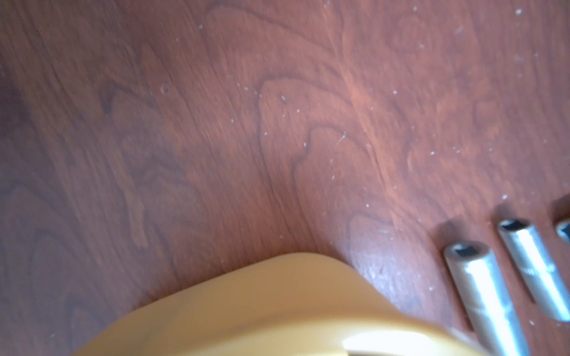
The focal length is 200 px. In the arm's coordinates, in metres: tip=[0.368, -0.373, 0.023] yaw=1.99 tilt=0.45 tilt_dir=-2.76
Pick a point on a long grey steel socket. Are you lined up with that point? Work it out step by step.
Long grey steel socket: pixel (470, 257)
Spot straight below the gripper: (281, 287)
Gap right in the image ≈ 0.084 m
Gap up in the image ≈ 0.018 m
Image right, in the arm's axes = (cos(yaw), sin(yaw)) = (cos(1.99), sin(1.99)) = (-0.407, 0.913)
Image up, in the arm's axes = (-sin(yaw), cos(yaw)) = (-0.913, -0.407)
Move = gap right × image right + gap up × image up = 0.084 × (-0.407, 0.913) + 0.018 × (-0.913, -0.407) = (-0.051, 0.069) m
Target = tip + move = (0.368, -0.373) + (-0.051, 0.069) = (0.317, -0.304) m
Length of the move = √((-0.051)² + 0.069²) = 0.086 m
Lined up (within 0.02 m)? 0.086 ≥ 0.02, so no
